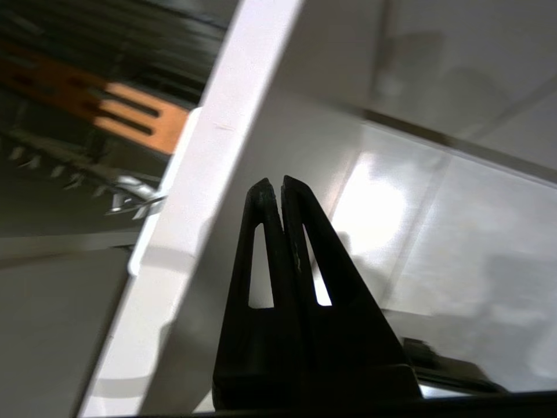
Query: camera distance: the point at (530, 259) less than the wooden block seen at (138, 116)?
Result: No.
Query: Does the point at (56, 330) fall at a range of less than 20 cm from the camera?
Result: No.
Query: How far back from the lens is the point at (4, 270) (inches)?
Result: 12.2 in.
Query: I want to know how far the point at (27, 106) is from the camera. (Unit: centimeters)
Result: 39.2 cm.
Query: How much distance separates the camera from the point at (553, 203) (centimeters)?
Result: 80.2 cm.
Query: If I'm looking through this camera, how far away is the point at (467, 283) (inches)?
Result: 32.9 in.
